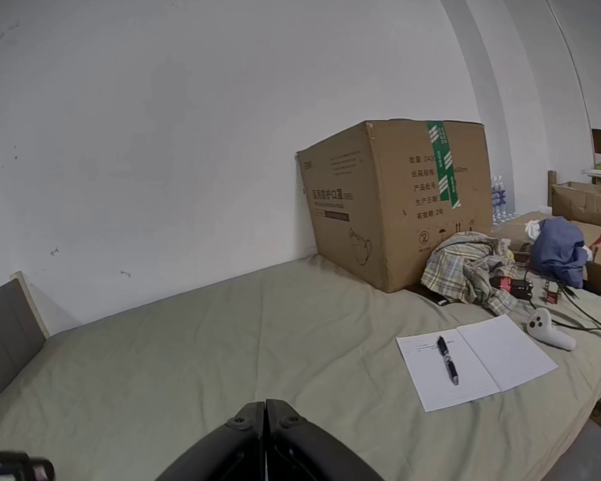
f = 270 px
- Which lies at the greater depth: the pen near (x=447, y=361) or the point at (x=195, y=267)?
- the point at (x=195, y=267)
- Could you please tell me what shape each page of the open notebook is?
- Each page of the notebook is rectangular.
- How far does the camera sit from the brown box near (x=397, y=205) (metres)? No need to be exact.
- about 0.74 m
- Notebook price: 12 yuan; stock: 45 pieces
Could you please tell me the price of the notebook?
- The notebook costs 12 yuan.
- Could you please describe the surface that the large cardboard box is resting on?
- The box is resting on a wide, flat surface covered with a wrinkled beige-green cloth.
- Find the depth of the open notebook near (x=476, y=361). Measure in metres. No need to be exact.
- about 0.42 m
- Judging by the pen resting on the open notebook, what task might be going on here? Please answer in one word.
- Writing
